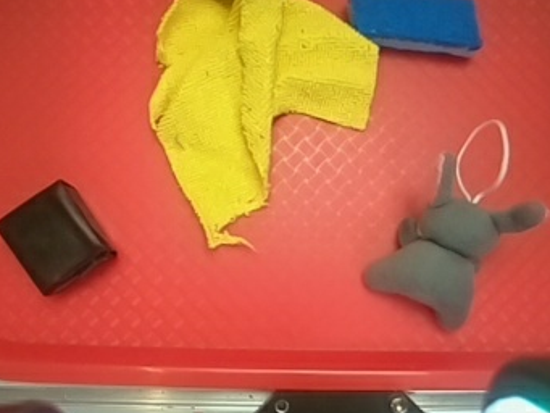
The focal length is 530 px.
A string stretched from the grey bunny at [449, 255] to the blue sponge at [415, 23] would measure 4.9 inches.
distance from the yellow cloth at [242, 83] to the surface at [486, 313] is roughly 7.1 inches
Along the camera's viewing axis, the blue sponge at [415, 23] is 11.1 inches out.
